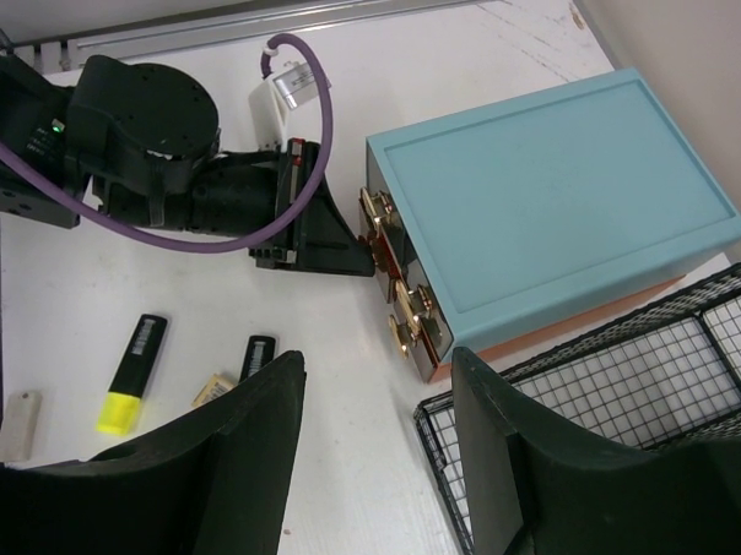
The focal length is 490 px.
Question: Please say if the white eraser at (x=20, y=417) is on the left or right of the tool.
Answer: left

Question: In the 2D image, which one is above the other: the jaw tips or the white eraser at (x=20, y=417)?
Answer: the jaw tips

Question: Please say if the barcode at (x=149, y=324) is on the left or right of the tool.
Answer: left

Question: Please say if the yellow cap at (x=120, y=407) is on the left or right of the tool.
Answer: left

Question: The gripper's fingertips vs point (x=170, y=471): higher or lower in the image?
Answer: higher

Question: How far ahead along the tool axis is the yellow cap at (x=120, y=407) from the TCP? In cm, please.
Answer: roughly 10.5 cm

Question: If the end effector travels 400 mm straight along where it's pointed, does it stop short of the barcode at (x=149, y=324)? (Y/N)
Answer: N

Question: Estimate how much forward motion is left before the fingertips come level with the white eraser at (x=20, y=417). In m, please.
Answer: roughly 0.097 m

